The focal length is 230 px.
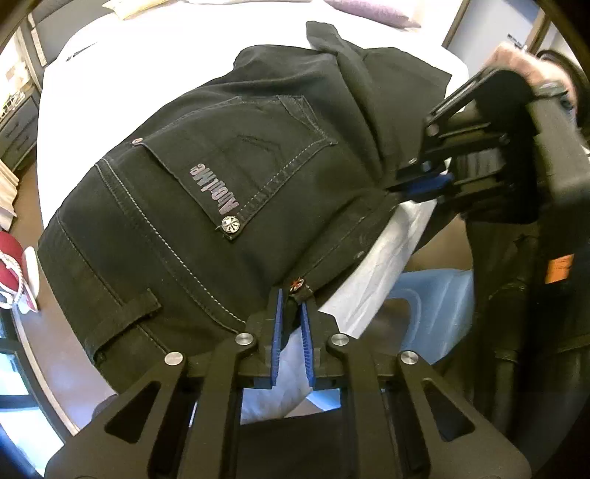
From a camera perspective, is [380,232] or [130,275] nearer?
[130,275]

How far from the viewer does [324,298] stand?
13.2 cm

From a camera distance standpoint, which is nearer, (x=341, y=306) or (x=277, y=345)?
(x=277, y=345)

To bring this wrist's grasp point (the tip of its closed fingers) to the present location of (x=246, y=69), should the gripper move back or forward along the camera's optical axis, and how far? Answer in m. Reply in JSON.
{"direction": "forward", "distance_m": 0.070}

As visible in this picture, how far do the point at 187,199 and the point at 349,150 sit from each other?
13.5 cm

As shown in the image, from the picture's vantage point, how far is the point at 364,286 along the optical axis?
0.139m

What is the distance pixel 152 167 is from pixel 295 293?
0.381ft

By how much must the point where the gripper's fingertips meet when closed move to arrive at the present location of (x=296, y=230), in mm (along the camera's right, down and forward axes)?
(5, -40, 8)

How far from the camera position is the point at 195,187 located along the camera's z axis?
12.4 cm

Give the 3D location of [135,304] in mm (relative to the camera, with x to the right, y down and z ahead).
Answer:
(-77, 33, 93)

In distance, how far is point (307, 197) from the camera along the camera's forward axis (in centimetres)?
14.8

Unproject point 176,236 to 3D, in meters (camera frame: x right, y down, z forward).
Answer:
(-0.061, -0.001, 0.113)

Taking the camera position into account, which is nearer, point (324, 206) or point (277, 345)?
point (277, 345)

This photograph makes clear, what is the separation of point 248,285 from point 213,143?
95mm

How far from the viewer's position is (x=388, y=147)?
0.183m

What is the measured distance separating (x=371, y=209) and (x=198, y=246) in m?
0.118

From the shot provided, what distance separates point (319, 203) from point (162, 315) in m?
0.118

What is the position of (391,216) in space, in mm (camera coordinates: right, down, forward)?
(77, -17, 159)

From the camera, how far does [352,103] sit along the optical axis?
0.184 meters

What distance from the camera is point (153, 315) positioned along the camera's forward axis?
0.318 ft

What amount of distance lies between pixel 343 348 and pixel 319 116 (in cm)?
19.2

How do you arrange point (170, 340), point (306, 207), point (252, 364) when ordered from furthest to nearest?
point (306, 207)
point (170, 340)
point (252, 364)

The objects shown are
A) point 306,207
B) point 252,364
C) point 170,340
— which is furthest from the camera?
point 306,207

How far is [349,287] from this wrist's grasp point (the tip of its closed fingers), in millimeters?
38

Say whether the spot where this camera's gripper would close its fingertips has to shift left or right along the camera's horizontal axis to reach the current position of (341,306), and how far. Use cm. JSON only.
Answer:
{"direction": "right", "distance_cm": 3.2}

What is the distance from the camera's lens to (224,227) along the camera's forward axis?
4.84 inches

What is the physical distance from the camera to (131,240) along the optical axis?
10.4 centimetres
